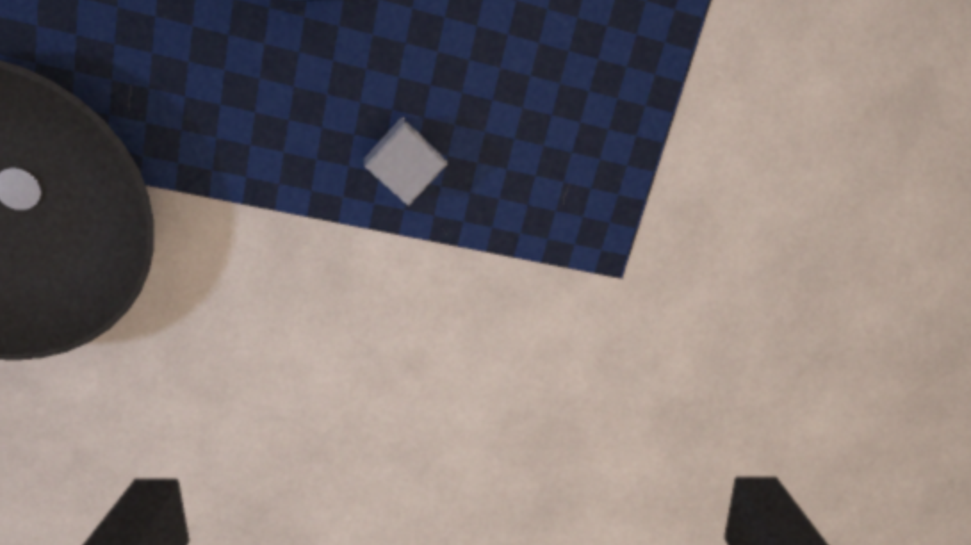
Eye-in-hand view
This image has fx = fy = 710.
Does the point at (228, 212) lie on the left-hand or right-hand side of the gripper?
left

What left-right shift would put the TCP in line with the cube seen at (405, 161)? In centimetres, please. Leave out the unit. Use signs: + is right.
-2.6

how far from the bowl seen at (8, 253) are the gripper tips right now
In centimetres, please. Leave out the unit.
32.2

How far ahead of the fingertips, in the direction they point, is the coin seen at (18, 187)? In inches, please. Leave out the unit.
9.4

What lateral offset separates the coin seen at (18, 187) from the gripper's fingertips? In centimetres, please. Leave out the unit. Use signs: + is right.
-20.0

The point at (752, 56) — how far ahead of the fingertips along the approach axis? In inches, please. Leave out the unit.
11.6

